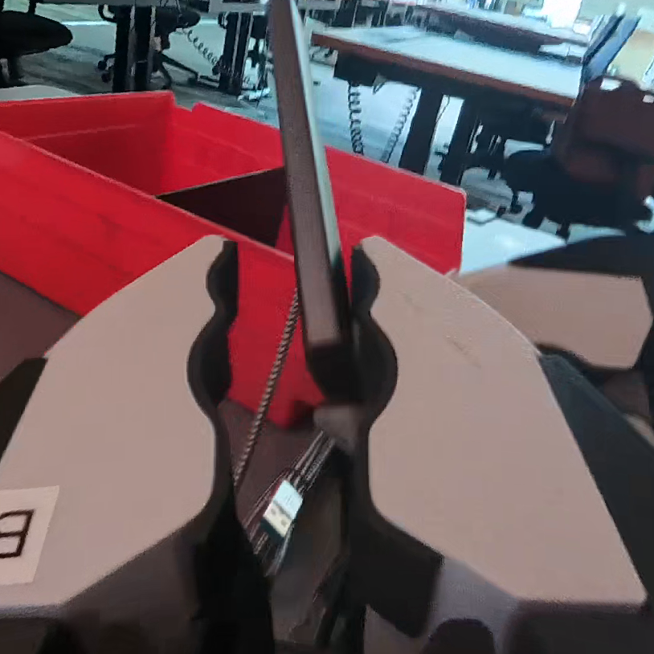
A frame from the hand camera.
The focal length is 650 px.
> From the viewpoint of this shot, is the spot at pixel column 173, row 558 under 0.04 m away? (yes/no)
no
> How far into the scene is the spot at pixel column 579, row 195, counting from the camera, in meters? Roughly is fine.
roughly 2.14 m
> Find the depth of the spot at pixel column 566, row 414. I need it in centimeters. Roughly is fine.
roughly 9 cm
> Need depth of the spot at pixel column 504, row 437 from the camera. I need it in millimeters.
roughly 88 mm
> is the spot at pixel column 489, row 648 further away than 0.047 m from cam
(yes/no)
yes
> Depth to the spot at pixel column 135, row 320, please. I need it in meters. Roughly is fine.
roughly 0.11 m
